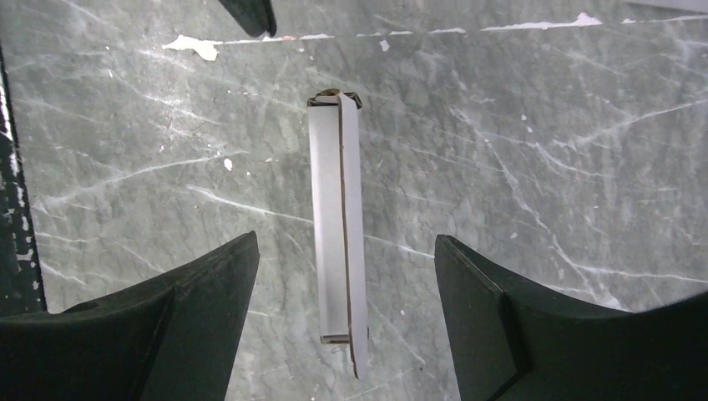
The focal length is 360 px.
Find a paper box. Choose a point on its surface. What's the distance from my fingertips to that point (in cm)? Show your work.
Where the fingertips would meet: pixel (346, 244), depth ≈ 14.9 cm
Paper box: pixel (332, 106), depth ≈ 17.6 cm
Forward = object depth − fingertip depth = 17.6 − 14.9 = 2.7 cm
Right of the fingertips ≈ -0.8 cm
Down from the fingertips ≈ -6.3 cm
Total distance = √(forward² + right² + down²) = √(2.7² + (-0.8)² + (-6.3)²) = 6.9 cm
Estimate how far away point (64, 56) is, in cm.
24.0
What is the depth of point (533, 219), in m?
0.291
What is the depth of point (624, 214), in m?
0.301
